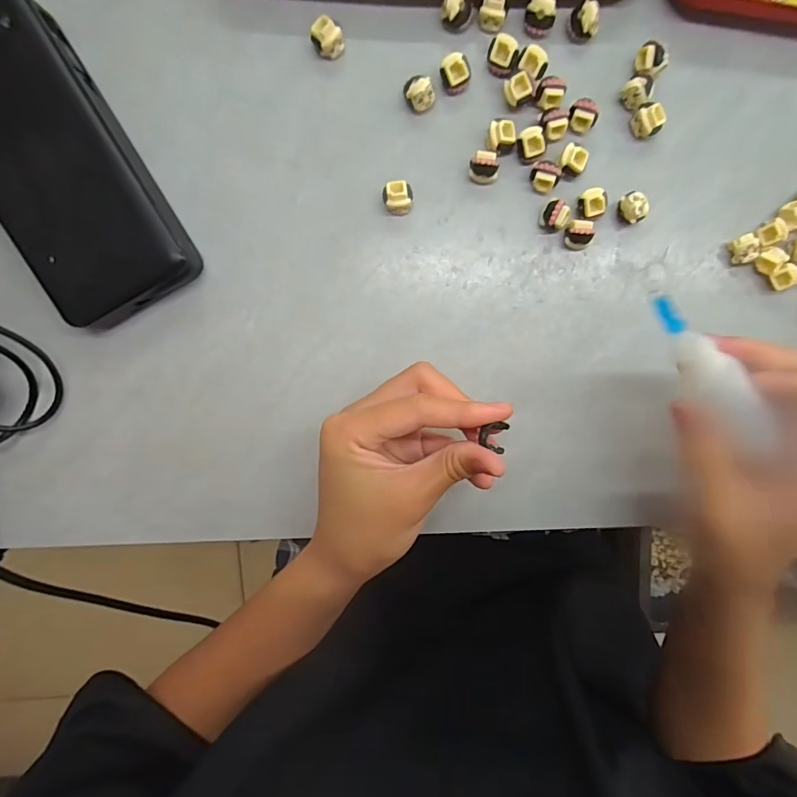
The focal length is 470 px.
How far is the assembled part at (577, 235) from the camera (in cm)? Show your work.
Edges: (563, 235), (594, 234)
True span ≈ 1.8 cm
Apparent span = √((594 − 563)² + (235 − 234)²) = 31 px
Distance from the camera = focal length × true span / apparent span = 470 × 1.8 / 31 = 27.3 cm
